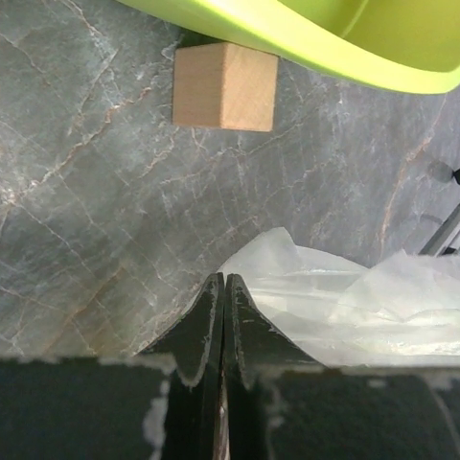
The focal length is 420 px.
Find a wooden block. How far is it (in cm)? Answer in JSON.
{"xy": [224, 85], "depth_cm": 15.0}
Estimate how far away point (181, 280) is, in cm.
19.5
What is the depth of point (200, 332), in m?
0.092
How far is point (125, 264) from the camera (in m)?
0.170
